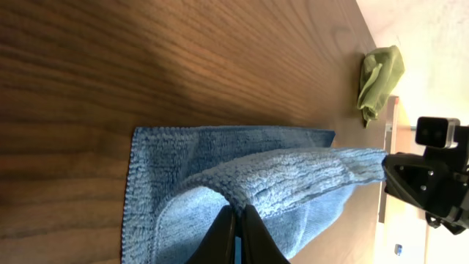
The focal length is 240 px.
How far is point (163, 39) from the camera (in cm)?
13.1
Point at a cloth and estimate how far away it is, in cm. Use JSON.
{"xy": [383, 69], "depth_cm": 49.9}
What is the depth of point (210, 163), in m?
0.16
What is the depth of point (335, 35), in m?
0.37
